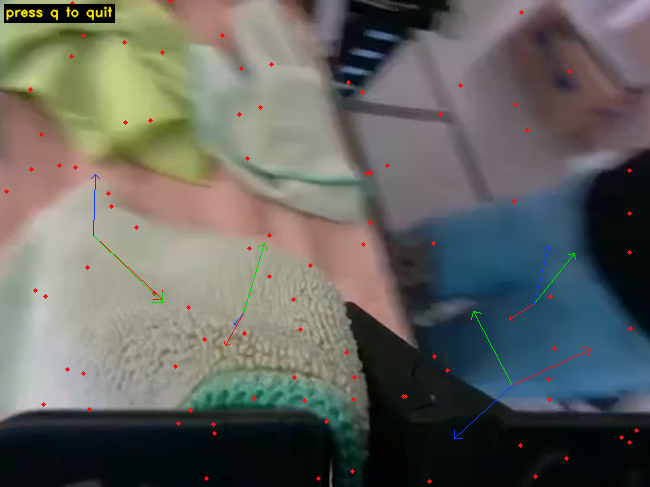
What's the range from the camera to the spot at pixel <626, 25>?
About 2704 mm
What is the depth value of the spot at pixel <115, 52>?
About 417 mm
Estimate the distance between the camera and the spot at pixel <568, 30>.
About 2618 mm
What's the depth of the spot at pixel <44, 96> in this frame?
About 357 mm
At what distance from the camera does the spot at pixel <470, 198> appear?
About 2118 mm
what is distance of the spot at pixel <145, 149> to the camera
About 406 mm
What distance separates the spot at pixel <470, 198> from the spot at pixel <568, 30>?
About 1351 mm
